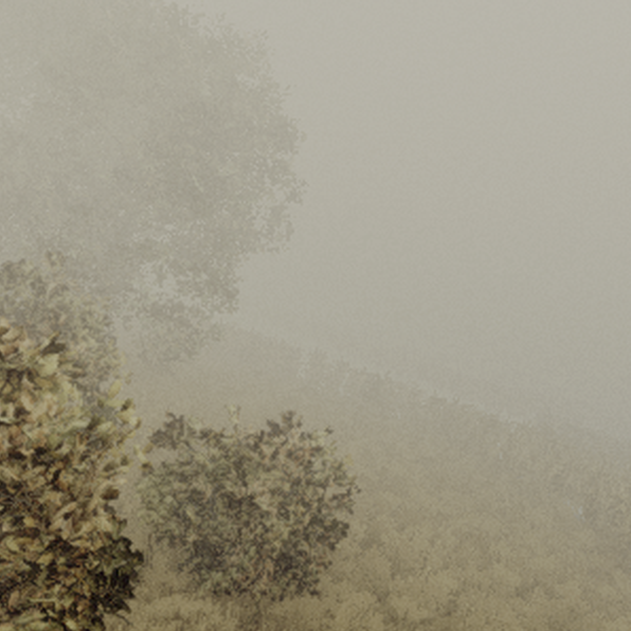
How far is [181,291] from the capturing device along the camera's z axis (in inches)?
933

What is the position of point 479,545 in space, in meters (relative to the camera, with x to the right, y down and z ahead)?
(3.64, 4.90, 14.94)

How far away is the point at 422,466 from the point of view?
21.5 metres

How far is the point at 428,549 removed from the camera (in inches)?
551

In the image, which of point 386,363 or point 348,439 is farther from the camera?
point 386,363

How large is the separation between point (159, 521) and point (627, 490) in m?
17.5

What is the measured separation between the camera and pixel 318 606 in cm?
991

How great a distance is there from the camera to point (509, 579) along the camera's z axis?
13354 mm

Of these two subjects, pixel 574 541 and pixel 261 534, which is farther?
pixel 574 541

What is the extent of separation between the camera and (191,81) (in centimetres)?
2331

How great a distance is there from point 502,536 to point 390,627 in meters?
6.82

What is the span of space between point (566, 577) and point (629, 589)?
1400 millimetres

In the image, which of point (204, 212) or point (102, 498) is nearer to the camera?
point (102, 498)

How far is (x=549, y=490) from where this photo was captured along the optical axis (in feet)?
77.8

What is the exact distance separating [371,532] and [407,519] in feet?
5.70

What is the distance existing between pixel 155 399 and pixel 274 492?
11.7 metres

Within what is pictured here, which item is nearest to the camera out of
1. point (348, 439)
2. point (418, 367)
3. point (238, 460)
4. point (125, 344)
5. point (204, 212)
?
point (238, 460)

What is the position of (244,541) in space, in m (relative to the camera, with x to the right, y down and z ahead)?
(-0.82, 2.97, 10.00)

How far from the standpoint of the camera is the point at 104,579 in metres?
5.54

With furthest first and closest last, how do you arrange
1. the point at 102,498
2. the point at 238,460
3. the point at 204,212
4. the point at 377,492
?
the point at 204,212, the point at 377,492, the point at 238,460, the point at 102,498
